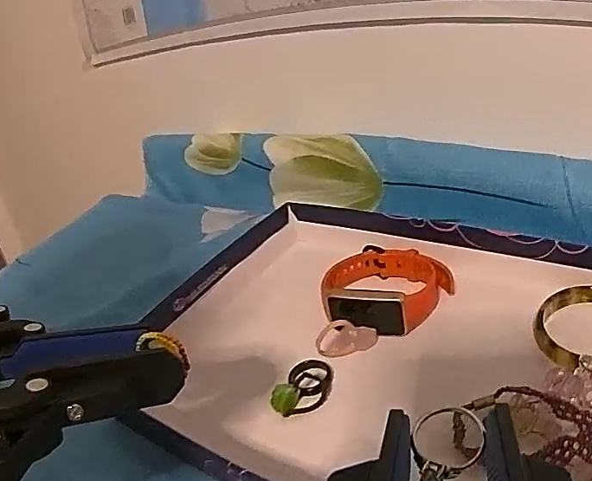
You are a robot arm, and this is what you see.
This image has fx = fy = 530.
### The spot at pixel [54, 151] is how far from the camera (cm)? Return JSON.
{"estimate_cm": 85.8}

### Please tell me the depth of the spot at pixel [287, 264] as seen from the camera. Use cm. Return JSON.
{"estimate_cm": 35.5}

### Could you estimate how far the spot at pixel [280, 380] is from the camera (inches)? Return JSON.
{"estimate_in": 10.4}

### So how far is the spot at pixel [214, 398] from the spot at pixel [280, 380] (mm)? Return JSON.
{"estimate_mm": 37}

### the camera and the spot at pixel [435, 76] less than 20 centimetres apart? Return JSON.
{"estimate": false}

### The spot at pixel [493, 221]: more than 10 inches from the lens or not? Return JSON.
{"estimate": true}

